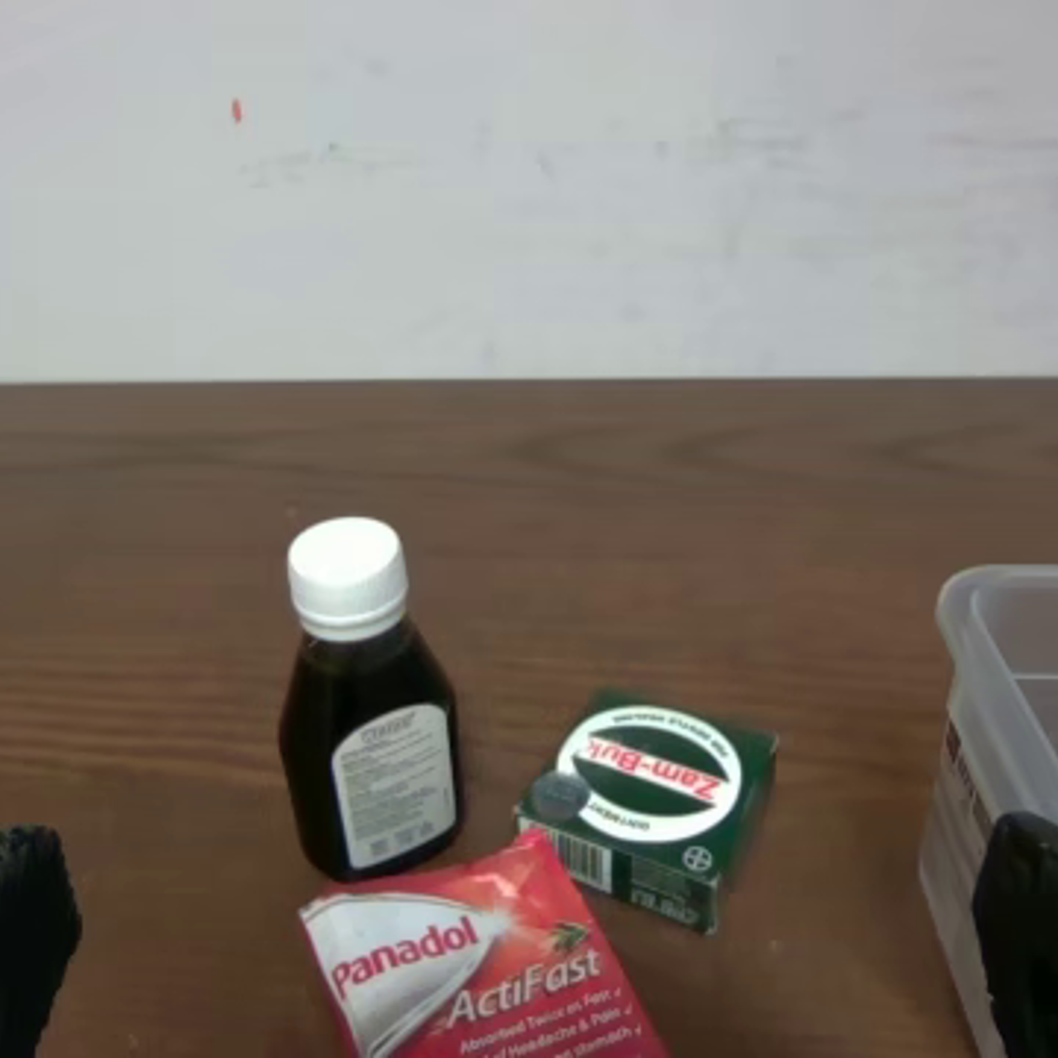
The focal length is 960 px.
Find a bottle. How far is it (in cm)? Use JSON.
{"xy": [360, 715], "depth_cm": 25.6}
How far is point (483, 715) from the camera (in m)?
0.354
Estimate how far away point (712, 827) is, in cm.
27.4
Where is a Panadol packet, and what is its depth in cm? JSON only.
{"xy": [480, 971], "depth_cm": 22.6}
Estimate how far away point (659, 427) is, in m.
0.550
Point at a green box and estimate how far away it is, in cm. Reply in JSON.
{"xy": [648, 800], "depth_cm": 28.2}
